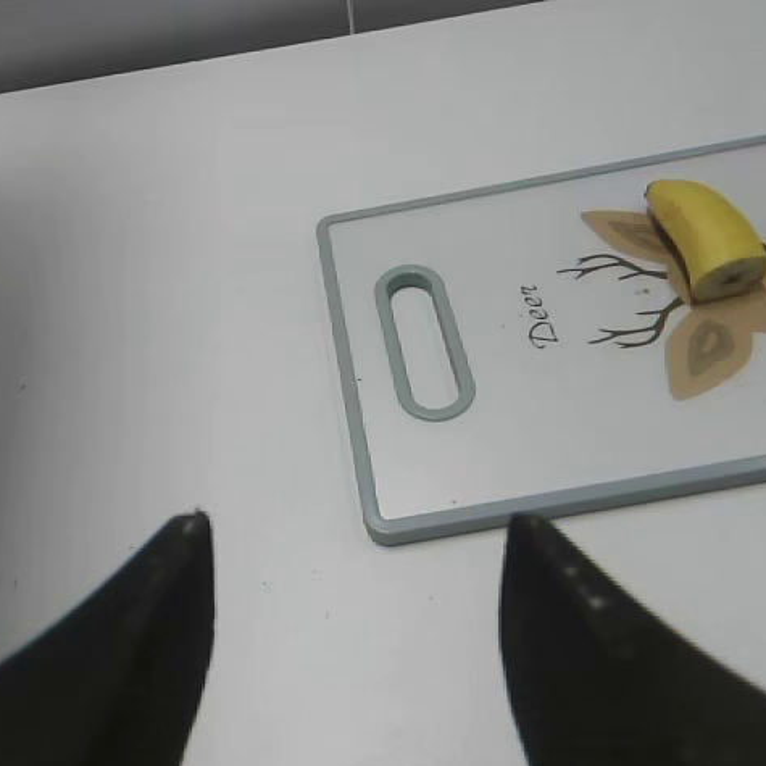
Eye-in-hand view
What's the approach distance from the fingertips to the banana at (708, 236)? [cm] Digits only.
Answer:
29.7
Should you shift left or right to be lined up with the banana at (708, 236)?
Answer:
right
